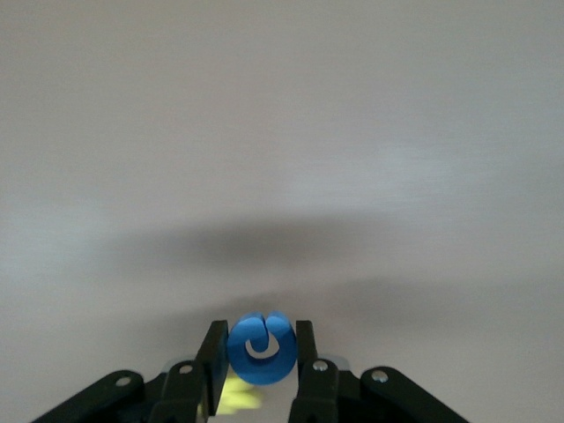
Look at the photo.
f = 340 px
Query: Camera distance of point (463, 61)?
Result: 20cm.
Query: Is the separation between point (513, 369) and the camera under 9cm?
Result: No.
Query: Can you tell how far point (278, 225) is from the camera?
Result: 22cm.
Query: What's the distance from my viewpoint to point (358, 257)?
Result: 21cm.
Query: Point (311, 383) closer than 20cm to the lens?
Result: Yes.
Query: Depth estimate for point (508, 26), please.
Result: 20cm.
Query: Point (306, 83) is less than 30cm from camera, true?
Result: Yes.
